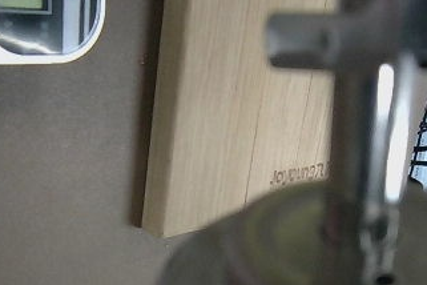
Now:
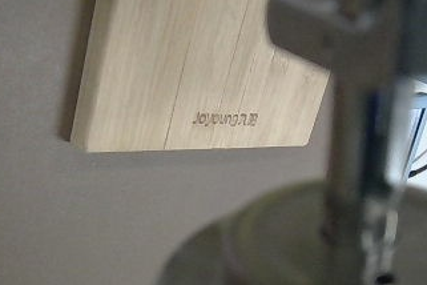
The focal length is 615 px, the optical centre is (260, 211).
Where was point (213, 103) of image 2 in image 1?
[289, 157]
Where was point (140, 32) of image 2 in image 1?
[210, 94]
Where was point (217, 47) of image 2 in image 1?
[290, 96]
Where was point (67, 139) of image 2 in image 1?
[138, 226]
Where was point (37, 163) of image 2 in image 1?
[108, 257]
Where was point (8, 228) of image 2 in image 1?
out of view
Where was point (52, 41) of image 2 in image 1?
[115, 119]
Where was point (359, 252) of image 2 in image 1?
moved
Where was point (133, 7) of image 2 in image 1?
[202, 67]
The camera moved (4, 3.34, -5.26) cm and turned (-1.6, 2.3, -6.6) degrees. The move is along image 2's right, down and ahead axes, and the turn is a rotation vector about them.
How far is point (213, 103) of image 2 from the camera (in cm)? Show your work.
In image 1: (289, 157)
Lens distortion: small
Without the rotation = (289, 157) rotated by (1.6, -2.3, 6.6) degrees = (271, 142)
Shift in x = 271 - 213 = 58 px
Pixels from centre = 271 - 260 = 11 px
Depth = (focal length * move right - pixels from centre * move ahead) / shift = (615 * 4 - 11 * (-5.26)) / 58 = (2460 - (-57.86)) / 58 = 2517.86 / 58 = 43.4 cm
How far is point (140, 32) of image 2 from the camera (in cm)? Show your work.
In image 1: (210, 94)
Lens distortion: small
Without the rotation = (210, 94) rotated by (1.6, -2.3, 6.6) degrees = (200, 69)
Shift in x = 200 - 140 = 60 px
Pixels from centre = 200 - 260 = -60 px
Depth = (focal length * move right - pixels from centre * move ahead) / shift = (615 * 4 - (-60) * (-5.26)) / 60 = (2460 - 315.6) / 60 = 2144.4 / 60 = 35.7 cm
